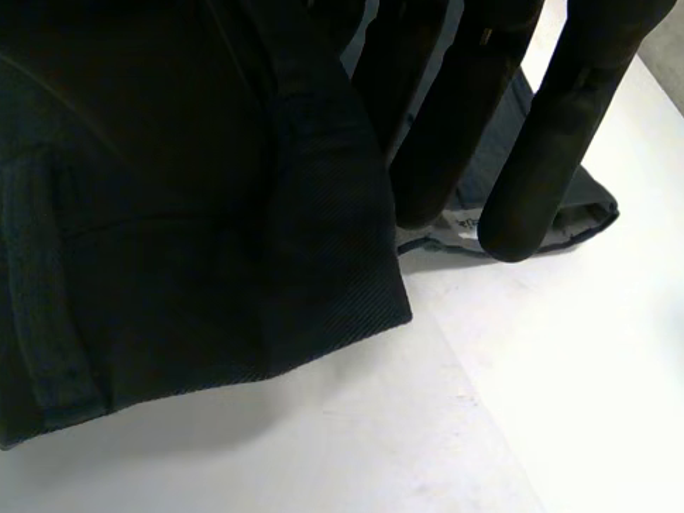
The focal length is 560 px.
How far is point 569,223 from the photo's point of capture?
1.024 feet

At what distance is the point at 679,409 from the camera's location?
308 millimetres

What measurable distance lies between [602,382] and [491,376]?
3.21 inches

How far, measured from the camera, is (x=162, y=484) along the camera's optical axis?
0.484 feet

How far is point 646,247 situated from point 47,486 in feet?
1.252

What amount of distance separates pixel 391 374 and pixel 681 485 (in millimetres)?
182

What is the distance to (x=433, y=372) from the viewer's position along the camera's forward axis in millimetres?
220

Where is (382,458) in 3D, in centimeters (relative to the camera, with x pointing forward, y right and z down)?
(18.9, 1.4, 6.8)

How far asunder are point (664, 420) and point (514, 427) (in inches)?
4.82

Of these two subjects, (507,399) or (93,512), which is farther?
(507,399)

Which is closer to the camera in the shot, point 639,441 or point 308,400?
point 308,400

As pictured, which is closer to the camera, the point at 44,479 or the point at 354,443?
the point at 44,479

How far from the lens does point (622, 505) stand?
0.247 m

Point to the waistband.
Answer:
(319, 192)

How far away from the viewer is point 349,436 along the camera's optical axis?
0.186 metres

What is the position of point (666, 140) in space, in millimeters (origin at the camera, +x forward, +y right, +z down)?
(533, 315, -113)

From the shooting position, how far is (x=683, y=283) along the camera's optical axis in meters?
0.391

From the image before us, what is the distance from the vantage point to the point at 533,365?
255 mm
